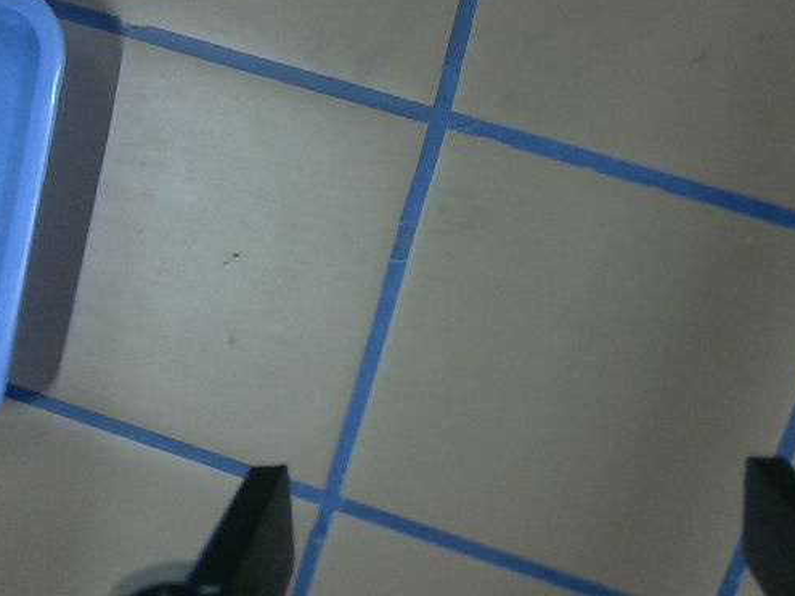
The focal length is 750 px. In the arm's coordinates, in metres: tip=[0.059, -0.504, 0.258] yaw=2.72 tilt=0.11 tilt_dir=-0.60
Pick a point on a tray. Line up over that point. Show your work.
Tray: at (34, 146)
Spot straight below the gripper: (531, 270)
Offset right in the image ≈ -0.269 m
Offset up in the image ≈ 0.075 m
Image right, in the arm's axes = (cos(yaw), sin(yaw)) = (cos(2.72), sin(2.72)) = (-0.912, 0.409)
Image up, in the arm's axes = (-sin(yaw), cos(yaw)) = (-0.409, -0.912)
Move = offset right · image right + offset up · image up = -0.269 · (-0.912, 0.409) + 0.075 · (-0.409, -0.912) = (0.215, -0.178) m
Target = tip + move = (0.059, -0.504) + (0.215, -0.178) = (0.274, -0.682) m
Length of the move = √(0.215² + (-0.178)²) = 0.279 m
Lined up before moving (within 0.02 m)? 0.279 ≥ 0.02, so no
